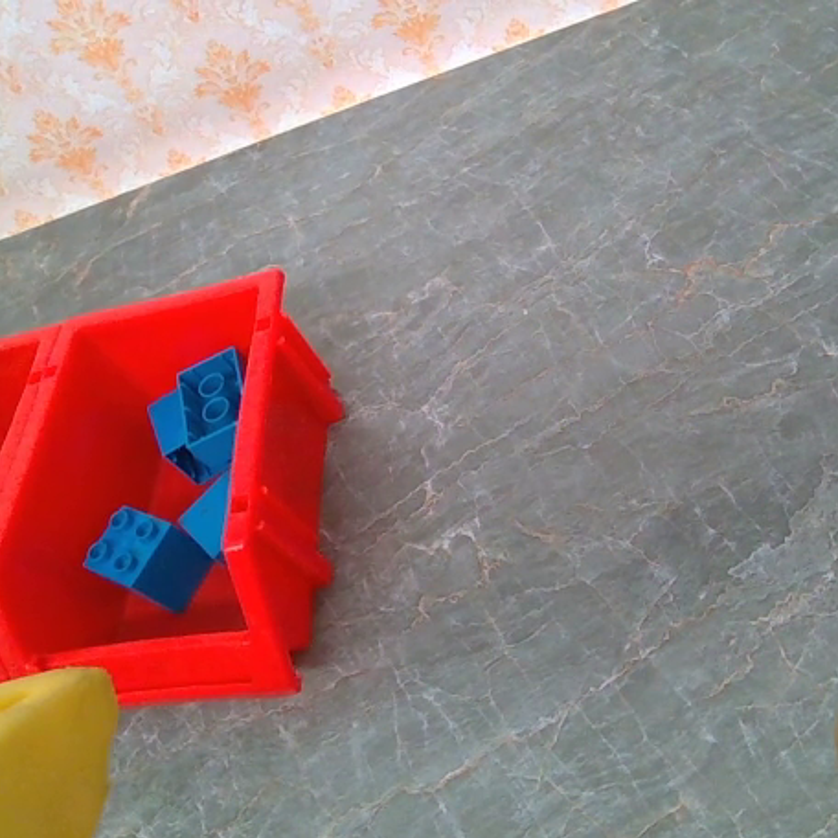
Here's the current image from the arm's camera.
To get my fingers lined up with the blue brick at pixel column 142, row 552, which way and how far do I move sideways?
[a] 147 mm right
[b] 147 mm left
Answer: b
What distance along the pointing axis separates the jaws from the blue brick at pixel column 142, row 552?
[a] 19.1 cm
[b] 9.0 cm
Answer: a
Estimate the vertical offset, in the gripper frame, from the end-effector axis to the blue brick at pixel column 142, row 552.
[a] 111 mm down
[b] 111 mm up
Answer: a
